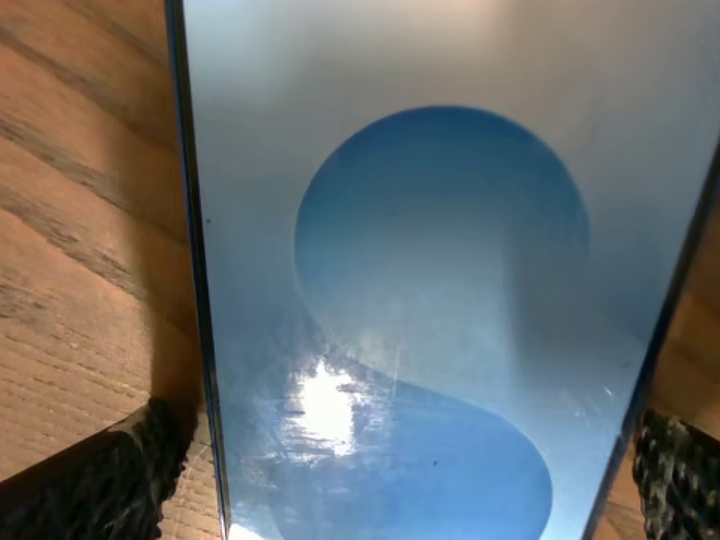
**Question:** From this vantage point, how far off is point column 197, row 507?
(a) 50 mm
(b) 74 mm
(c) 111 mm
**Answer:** c

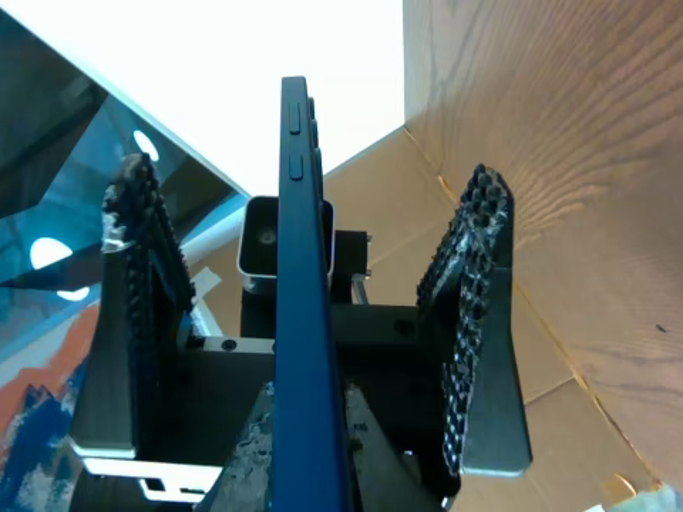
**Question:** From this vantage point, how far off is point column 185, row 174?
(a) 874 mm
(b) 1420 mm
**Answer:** a

